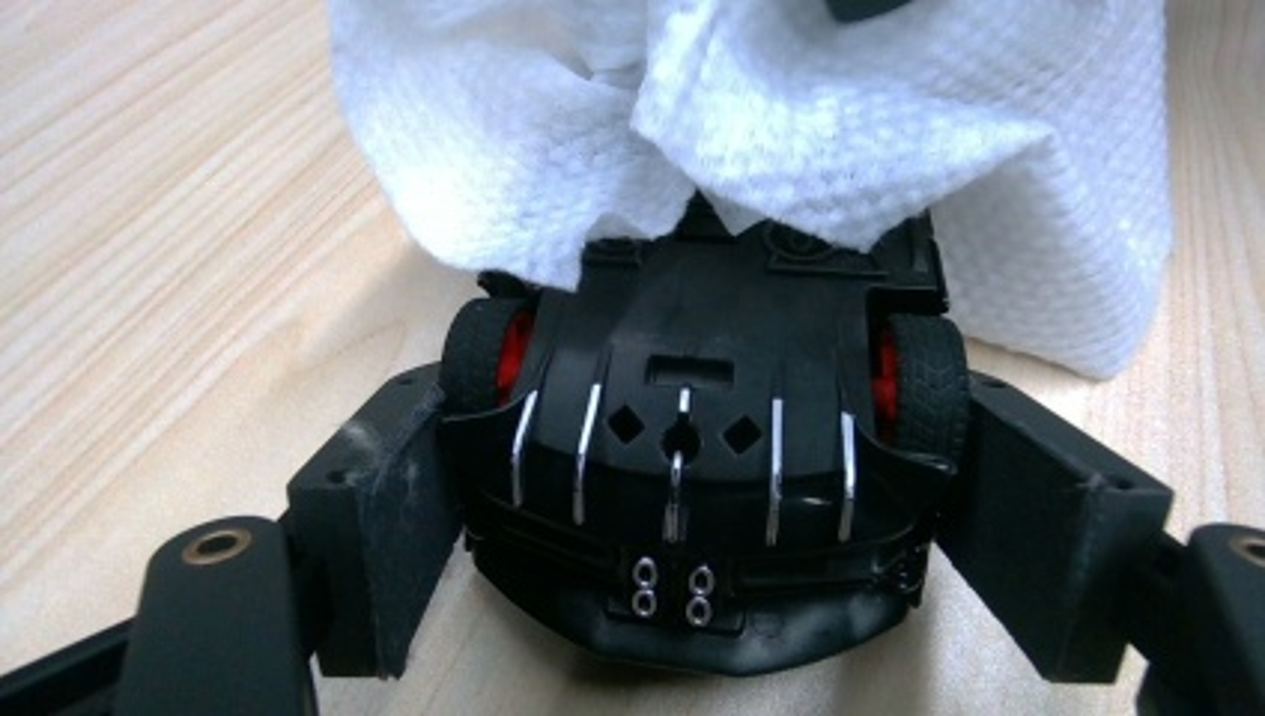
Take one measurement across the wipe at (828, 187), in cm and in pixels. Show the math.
Actual size ~ 13.2 cm
Edges: (383, 187), (1165, 187)
Size in the image = 1165 - 383 = 782 px
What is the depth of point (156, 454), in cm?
12.3
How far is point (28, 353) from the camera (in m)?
0.137
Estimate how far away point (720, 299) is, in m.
0.081
